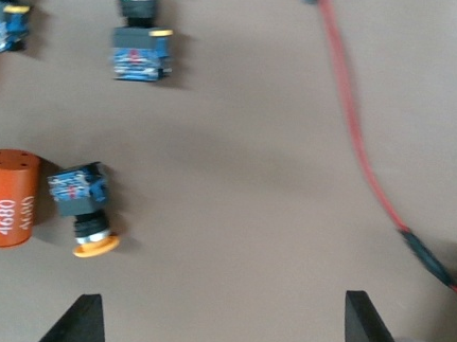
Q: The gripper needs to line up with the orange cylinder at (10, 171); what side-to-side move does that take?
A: 19.4 cm left
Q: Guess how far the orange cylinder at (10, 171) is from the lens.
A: approx. 34.4 cm
